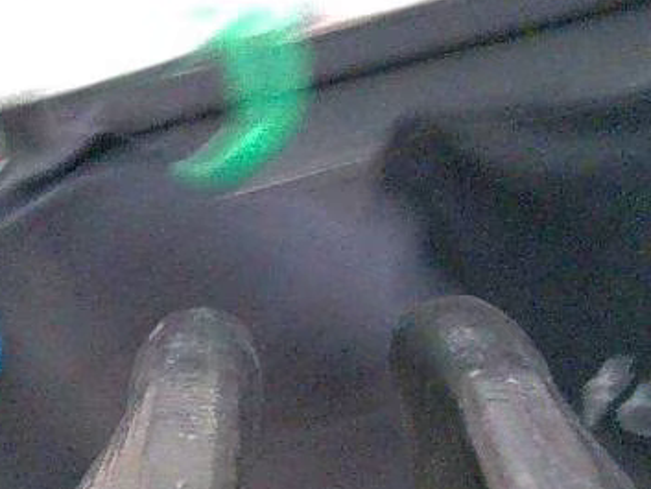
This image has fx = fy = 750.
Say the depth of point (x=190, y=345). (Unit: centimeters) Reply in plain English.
It's about 8.0 cm away.
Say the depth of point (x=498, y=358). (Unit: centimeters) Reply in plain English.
It's about 7.6 cm away.
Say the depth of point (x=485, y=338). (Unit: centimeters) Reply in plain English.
It's about 8.0 cm away.
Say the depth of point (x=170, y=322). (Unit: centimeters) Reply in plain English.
It's about 8.8 cm away.
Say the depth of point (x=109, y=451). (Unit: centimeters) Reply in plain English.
It's about 6.5 cm away.
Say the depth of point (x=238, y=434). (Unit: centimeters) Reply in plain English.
It's about 6.8 cm away.
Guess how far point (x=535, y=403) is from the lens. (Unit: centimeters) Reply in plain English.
The camera is 6.9 cm from point (x=535, y=403).
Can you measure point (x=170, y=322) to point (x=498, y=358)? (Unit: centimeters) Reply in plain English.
~3.8 cm
